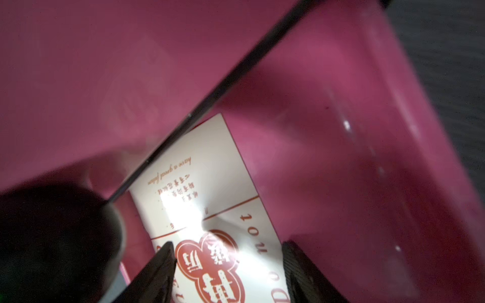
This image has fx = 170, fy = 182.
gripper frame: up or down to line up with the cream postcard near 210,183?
up
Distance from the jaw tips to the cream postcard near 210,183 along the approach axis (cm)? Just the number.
2.8
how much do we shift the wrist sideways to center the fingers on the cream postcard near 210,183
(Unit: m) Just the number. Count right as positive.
-0.017
